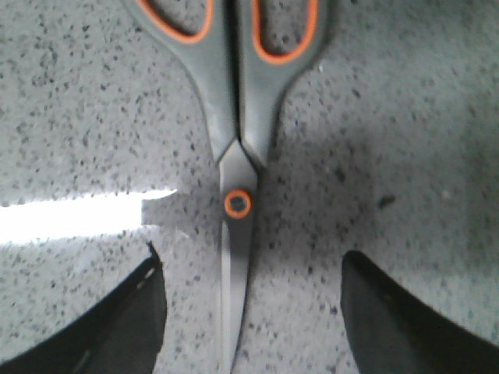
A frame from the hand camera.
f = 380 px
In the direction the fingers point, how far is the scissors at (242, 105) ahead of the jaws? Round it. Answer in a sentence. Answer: Depth-wise, along the approach, the scissors at (242, 105) lies in front of the fingers by 5 centimeters.
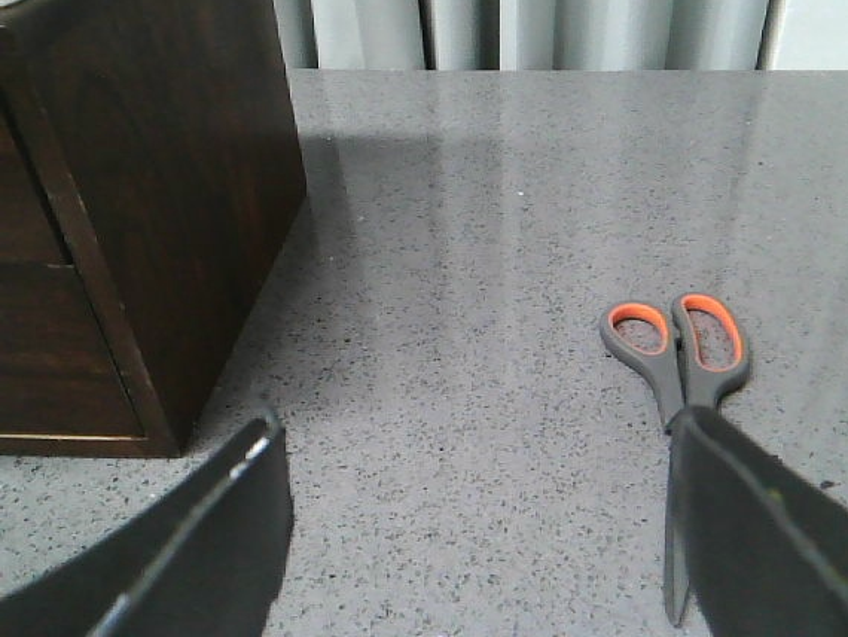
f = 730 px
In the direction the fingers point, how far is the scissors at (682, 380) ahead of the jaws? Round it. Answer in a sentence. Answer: Depth-wise, along the approach, the scissors at (682, 380) lies in front of the fingers by 23 centimeters.
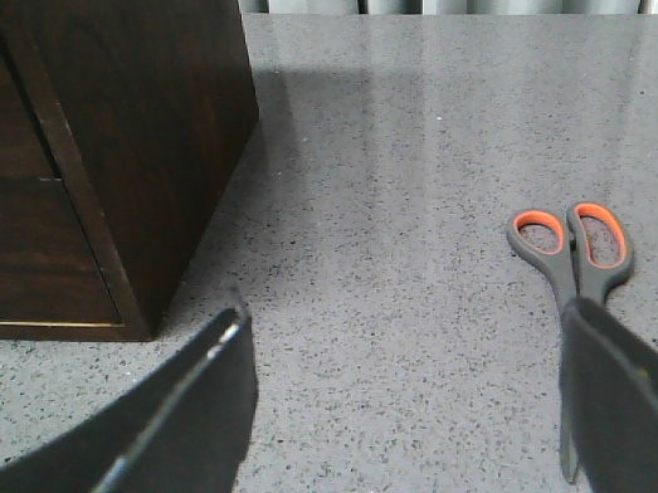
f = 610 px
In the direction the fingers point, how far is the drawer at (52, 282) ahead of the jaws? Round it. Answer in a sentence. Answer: Depth-wise, along the approach, the drawer at (52, 282) lies in front of the fingers by 18 centimeters.
